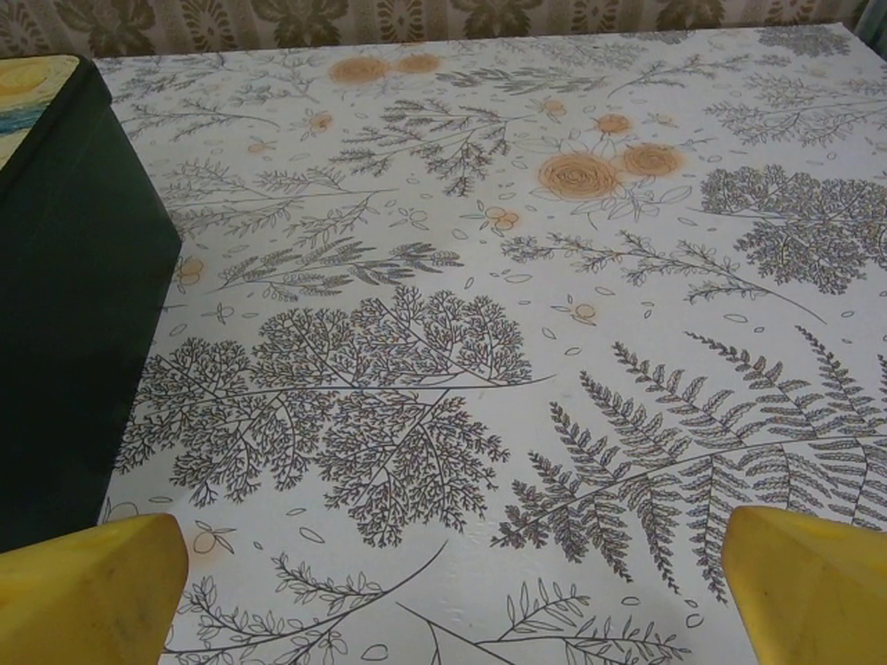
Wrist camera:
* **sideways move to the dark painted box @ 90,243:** left 12.2 cm
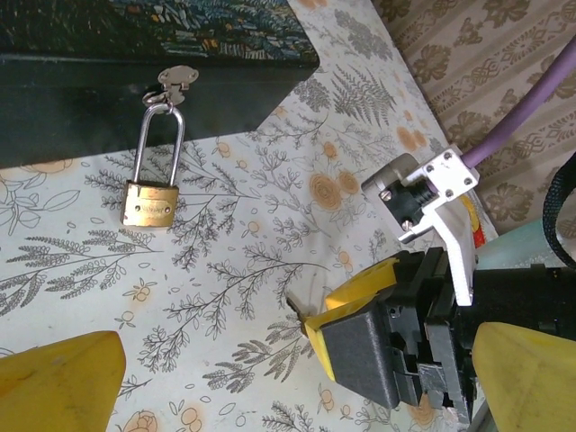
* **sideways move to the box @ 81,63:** left 8.8 cm
